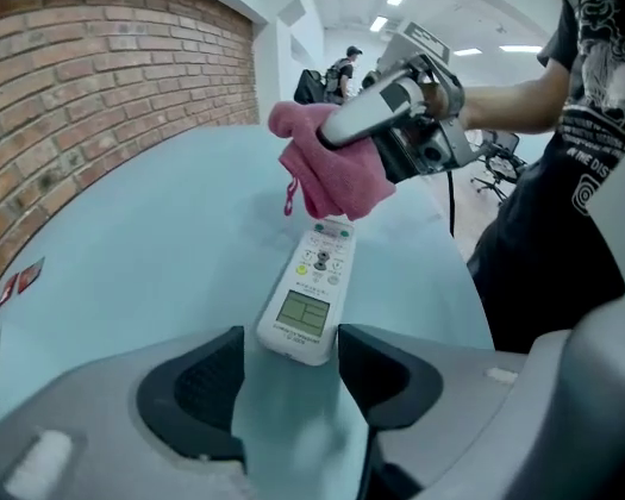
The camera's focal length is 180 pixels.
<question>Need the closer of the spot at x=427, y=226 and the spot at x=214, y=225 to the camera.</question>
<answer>The spot at x=214, y=225</answer>
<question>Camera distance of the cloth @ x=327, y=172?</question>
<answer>About 12.2cm</answer>
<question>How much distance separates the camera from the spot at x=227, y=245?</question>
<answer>About 16.9cm</answer>
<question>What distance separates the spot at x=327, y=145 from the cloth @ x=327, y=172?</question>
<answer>About 2.2cm</answer>
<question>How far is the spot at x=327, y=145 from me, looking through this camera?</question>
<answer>About 12.3cm</answer>
